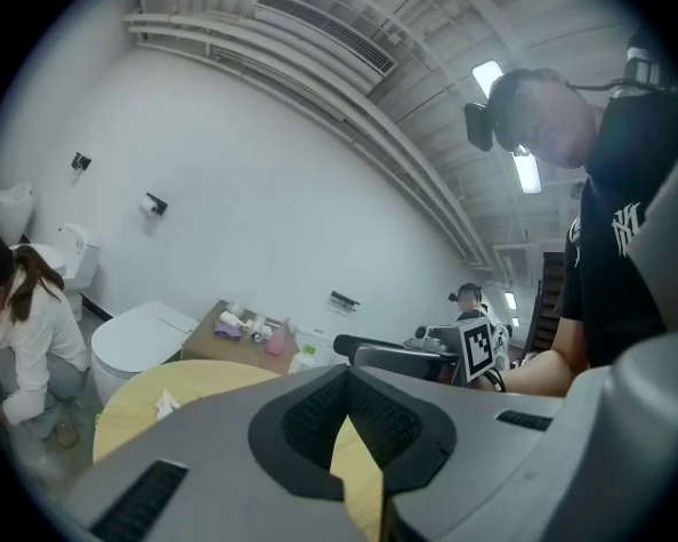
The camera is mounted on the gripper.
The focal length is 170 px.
The spot at pixel 475,203 or the spot at pixel 288,258: which one is farther away from the camera?

The spot at pixel 475,203

What's the front-to-back distance from the spot at pixel 285,263 to the spot at pixel 503,299, relative to the camera? Answer in feet.

6.2 feet

Which is nearer in depth, the spot at pixel 364,240 or the walls near 233,191?

The walls near 233,191

